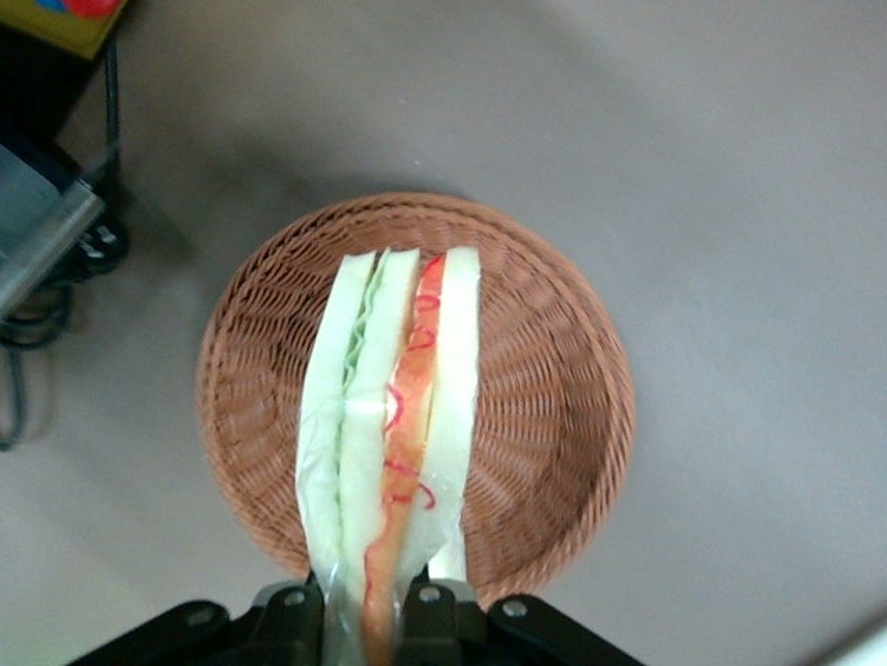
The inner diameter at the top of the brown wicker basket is 264mm.
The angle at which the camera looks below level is 78°.
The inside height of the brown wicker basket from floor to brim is 43mm.
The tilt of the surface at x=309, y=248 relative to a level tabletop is 59°.
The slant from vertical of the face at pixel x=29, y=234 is 86°.
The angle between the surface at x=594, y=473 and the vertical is 36°.
